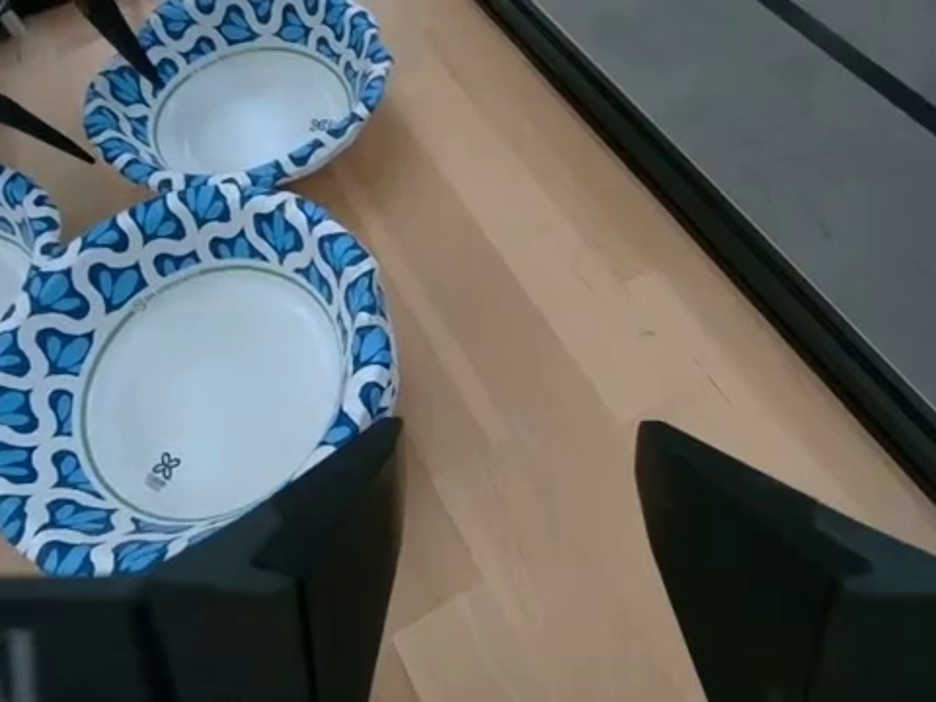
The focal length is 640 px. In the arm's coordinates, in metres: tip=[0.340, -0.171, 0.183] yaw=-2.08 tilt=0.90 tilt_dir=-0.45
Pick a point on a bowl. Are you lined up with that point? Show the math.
Bowl: pixel (272, 65)
Going straight down, the gripper lands at: (528, 619)
Error right in the picture ≈ -0.159 m
Error up in the picture ≈ 0.343 m
Picture right, in the arm's axes = (cos(yaw), sin(yaw)) = (cos(-2.08), sin(-2.08)) = (-0.487, -0.873)
Picture up, in the arm's axes = (-sin(yaw), cos(yaw)) = (0.873, -0.487)
Move = error right × picture right + error up × picture up = -0.159 × (-0.487, -0.873) + 0.343 × (0.873, -0.487) = (0.377, -0.028) m
Goal = tip + move = (0.340, -0.171) + (0.377, -0.028) = (0.717, -0.199) m
Length of the move = √(0.377² + (-0.028)²) = 0.378 m
Lined up (within 0.02 m)? 0.378 ≥ 0.02, so no
